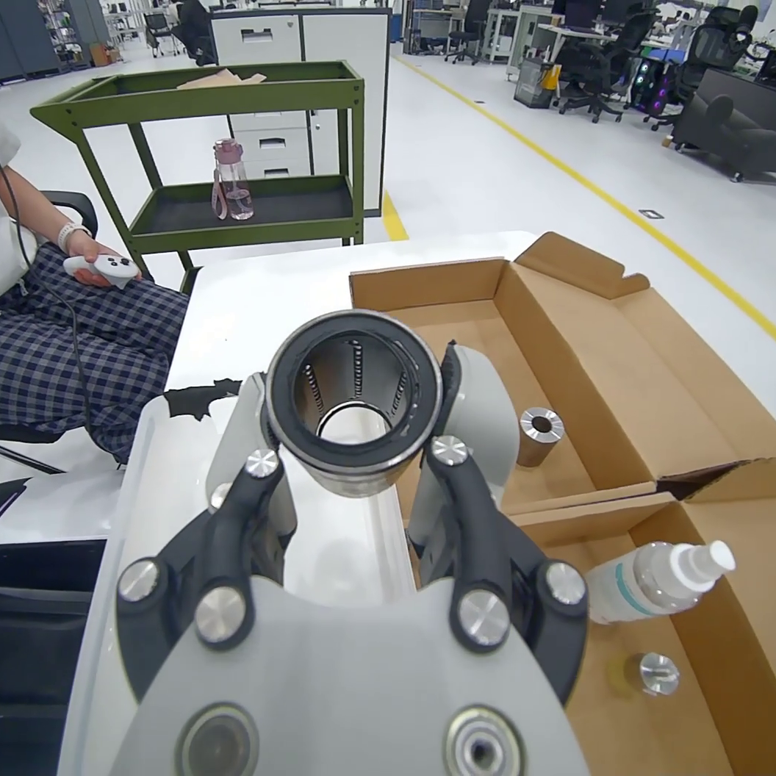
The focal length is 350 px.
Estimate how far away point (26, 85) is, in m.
4.484
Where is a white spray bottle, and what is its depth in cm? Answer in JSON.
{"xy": [652, 584], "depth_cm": 18.8}
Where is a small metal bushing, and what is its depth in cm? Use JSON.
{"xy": [541, 437], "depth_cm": 30.6}
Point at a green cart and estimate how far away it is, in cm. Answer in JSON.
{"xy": [243, 235], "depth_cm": 97.1}
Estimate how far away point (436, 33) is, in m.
4.930
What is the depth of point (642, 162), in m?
2.635
